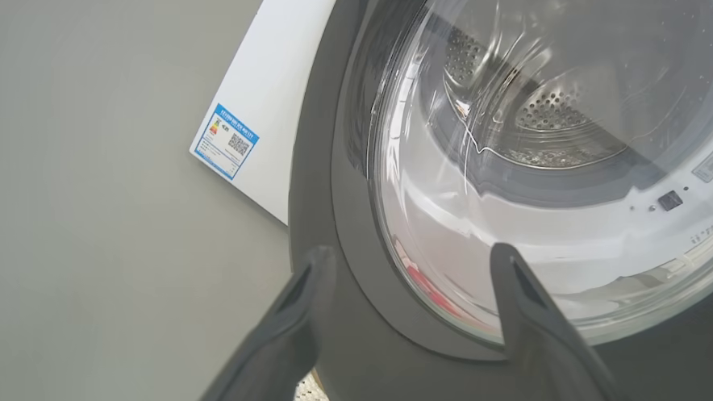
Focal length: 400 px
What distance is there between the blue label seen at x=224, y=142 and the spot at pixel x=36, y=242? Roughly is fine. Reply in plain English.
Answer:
That's roughly 244 millimetres.
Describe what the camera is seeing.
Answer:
A front-loading washing machine is seen close up and at a tilt, with its round glass door and dark grey rim filling the right side. A metal drum with holes shows through the glass, and a sticker is on the corner of the white body. Two dark gripper fingers reach in from the bottom, and a plain grey surface fills the left.
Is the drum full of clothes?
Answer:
No, it looks empty.
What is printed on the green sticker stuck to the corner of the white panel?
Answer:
The sticker is actually blue and white, and it has a QR code and small print on it.
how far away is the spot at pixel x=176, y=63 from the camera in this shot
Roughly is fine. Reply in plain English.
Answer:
It's 737 millimetres away.
